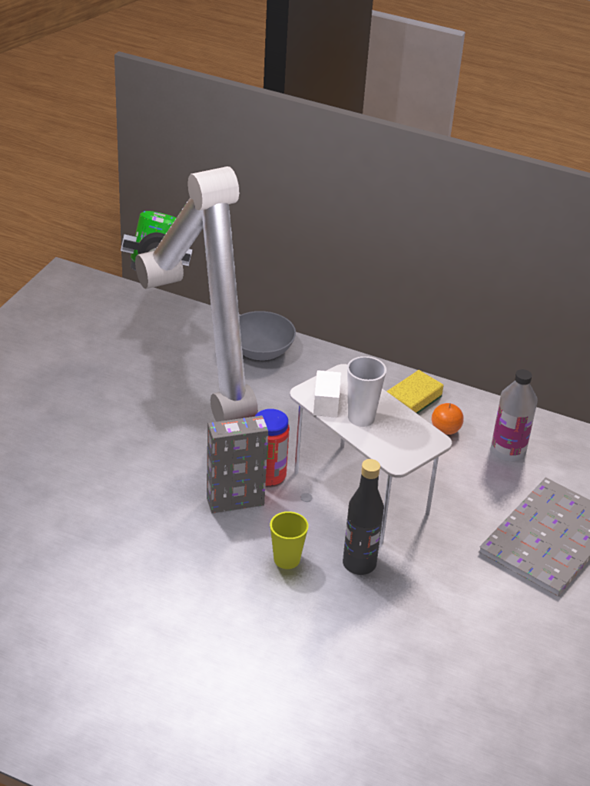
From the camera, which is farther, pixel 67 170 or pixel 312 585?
pixel 67 170

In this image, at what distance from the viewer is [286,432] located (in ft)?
7.97

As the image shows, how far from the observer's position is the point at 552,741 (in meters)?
2.08

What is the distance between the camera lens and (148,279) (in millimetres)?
2393

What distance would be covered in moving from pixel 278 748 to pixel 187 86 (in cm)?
155.8

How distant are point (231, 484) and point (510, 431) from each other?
544 millimetres

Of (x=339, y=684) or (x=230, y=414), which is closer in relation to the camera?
(x=339, y=684)

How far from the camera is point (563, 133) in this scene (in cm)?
498.6

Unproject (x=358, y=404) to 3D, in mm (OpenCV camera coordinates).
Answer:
(109, 19, 2316)

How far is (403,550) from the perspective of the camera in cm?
238.4

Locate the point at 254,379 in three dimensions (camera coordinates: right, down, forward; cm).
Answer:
(-8.2, -2.7, 273.3)

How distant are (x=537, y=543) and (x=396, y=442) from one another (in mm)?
322

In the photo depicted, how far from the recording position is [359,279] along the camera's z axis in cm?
310.2

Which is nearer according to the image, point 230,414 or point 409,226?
point 230,414

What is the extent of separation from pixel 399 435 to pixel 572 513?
37.7 centimetres

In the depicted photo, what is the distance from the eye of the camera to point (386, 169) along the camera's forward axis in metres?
2.90

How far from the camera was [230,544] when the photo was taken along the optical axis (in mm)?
2374
